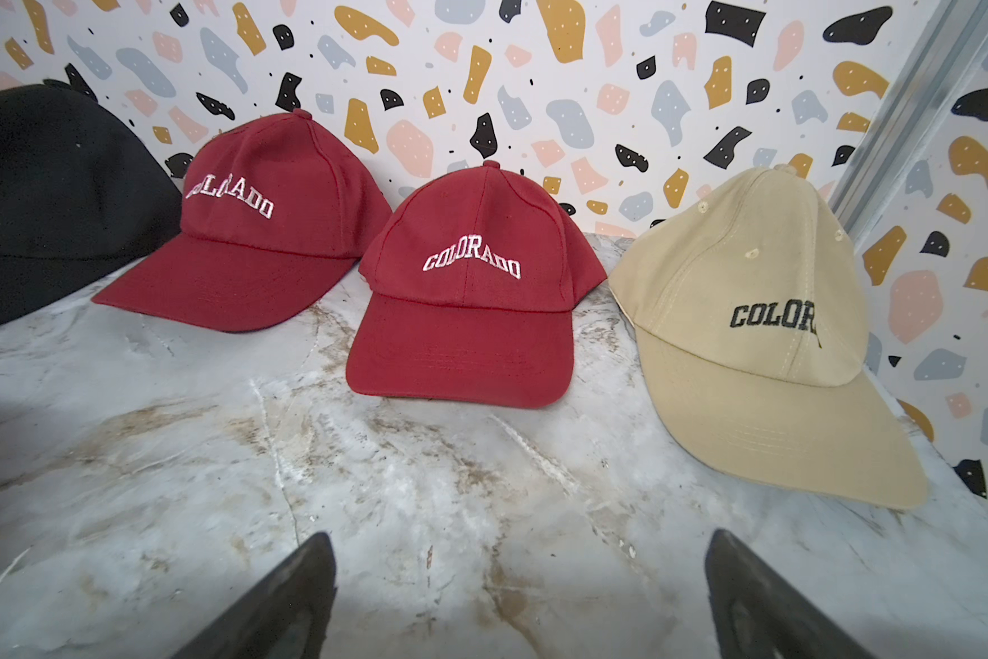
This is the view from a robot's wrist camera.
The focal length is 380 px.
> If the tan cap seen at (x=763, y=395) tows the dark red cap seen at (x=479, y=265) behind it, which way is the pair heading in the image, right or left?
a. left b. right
b
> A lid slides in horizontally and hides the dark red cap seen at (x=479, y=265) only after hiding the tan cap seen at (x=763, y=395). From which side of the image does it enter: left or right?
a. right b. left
a
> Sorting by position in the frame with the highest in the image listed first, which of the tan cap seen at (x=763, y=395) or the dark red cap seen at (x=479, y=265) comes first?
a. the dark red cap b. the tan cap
a
